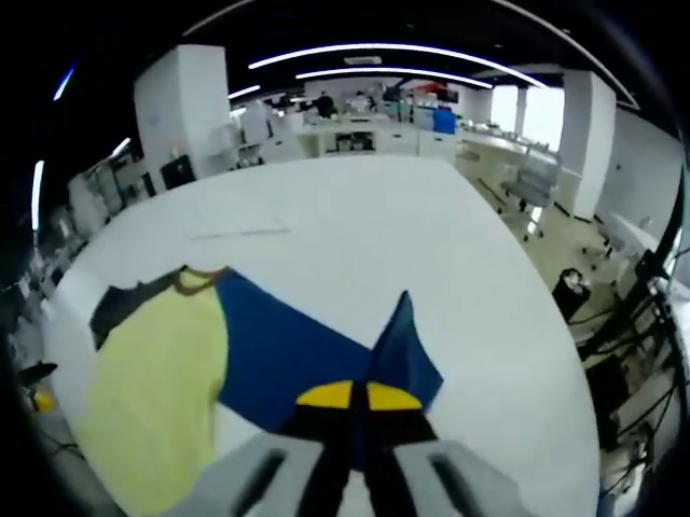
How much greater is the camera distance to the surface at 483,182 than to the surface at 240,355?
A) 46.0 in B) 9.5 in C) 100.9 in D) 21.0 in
C) 100.9 in
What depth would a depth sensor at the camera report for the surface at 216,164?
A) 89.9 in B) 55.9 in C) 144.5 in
A) 89.9 in
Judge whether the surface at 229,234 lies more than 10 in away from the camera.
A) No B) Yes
B) Yes
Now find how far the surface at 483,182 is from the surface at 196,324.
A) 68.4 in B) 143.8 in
B) 143.8 in
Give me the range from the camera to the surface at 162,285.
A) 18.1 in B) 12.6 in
B) 12.6 in
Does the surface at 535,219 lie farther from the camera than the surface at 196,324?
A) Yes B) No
A) Yes
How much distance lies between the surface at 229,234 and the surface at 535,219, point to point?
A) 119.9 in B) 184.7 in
A) 119.9 in
